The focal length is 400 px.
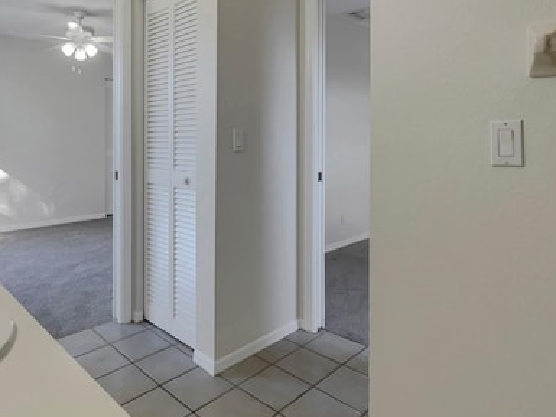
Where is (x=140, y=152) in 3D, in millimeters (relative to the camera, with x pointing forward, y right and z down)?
(2497, -886, -360)

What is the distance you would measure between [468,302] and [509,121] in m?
0.47

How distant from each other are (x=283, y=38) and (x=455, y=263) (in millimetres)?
1731

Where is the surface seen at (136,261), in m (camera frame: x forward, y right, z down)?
(2.55, -0.93, 0.35)

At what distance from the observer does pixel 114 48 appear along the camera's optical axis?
7.79ft

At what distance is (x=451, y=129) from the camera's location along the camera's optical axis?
1132 mm

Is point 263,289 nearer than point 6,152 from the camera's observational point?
Yes

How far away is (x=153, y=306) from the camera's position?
2.54 metres

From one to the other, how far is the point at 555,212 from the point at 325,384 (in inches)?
55.7

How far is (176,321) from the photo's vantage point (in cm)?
237

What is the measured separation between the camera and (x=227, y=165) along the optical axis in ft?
6.79

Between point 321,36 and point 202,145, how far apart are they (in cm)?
106

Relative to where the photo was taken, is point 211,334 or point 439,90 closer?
point 439,90

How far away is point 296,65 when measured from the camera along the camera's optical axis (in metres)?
2.48

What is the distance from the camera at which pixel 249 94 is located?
7.08 feet

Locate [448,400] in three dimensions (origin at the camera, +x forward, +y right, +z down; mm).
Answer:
(1177, 461, 529)

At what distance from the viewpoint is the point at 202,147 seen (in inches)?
80.9

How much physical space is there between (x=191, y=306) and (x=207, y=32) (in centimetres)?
148

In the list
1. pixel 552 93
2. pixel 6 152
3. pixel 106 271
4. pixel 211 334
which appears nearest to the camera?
pixel 552 93

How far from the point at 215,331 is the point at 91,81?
5.16 m

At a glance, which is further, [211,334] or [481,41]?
[211,334]

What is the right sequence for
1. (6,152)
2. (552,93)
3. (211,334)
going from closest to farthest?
(552,93)
(211,334)
(6,152)

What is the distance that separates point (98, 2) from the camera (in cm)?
370
